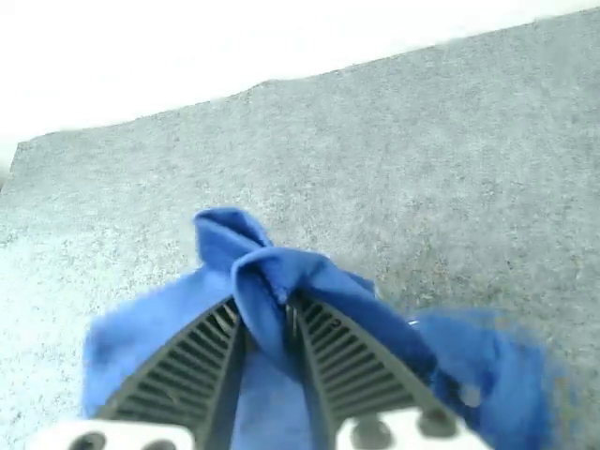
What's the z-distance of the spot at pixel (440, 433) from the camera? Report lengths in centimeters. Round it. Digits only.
7
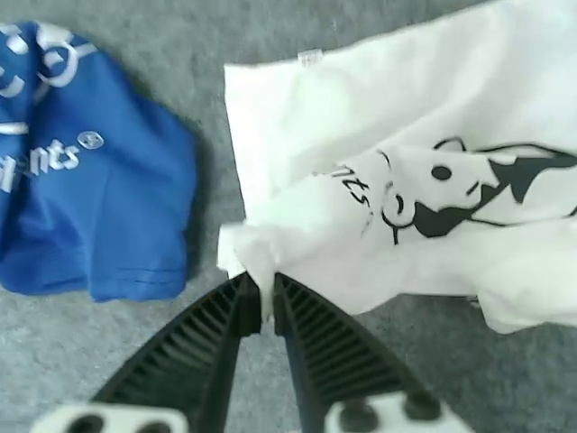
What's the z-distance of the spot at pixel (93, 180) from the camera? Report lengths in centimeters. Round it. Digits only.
23
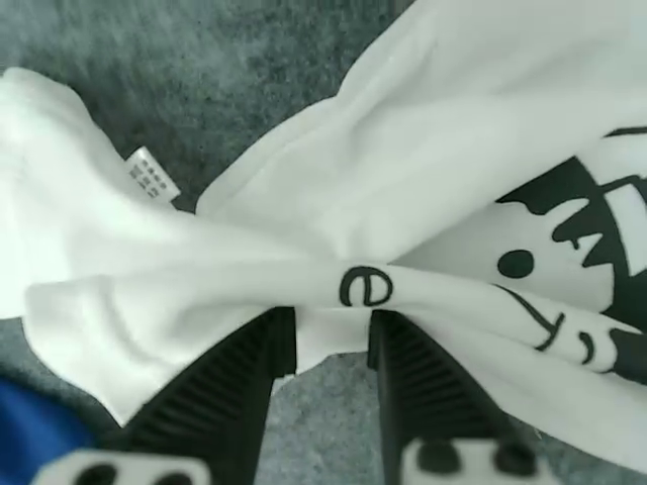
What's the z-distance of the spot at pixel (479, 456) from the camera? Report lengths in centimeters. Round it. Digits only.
7
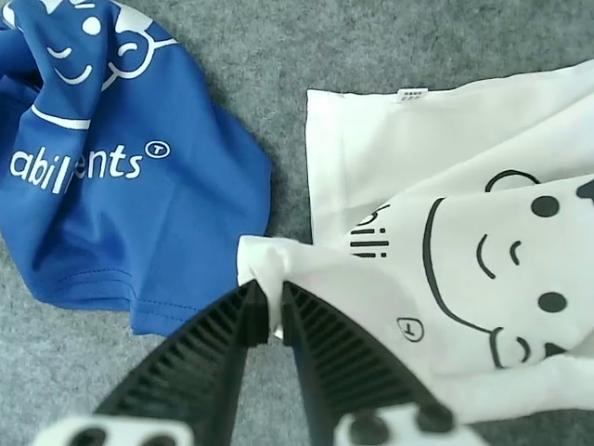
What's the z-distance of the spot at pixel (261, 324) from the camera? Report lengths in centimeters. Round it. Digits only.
12
